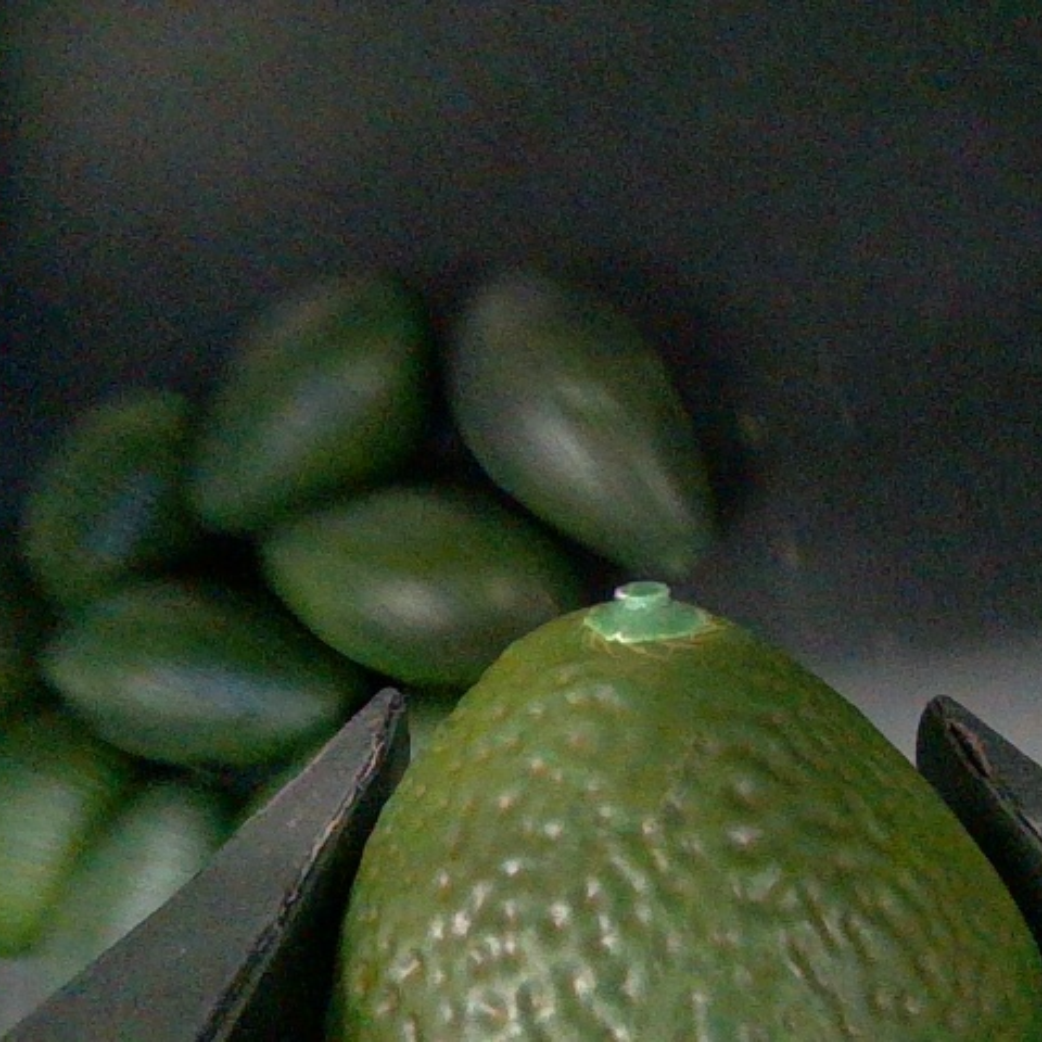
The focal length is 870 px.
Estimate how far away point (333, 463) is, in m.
0.244
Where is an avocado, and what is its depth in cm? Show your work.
Pixel: (569, 413)
Edge pixels: (526, 504), (650, 346)
Apparent size = √((650 − 526)² + (504 − 346)²) = 201 px
Real size ≈ 5.5 cm
Depth = focal length × real size ÷ apparent size = 870 × 5.5 ÷ 201 = 23.8 cm
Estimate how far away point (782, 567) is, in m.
0.258
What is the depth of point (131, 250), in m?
0.339
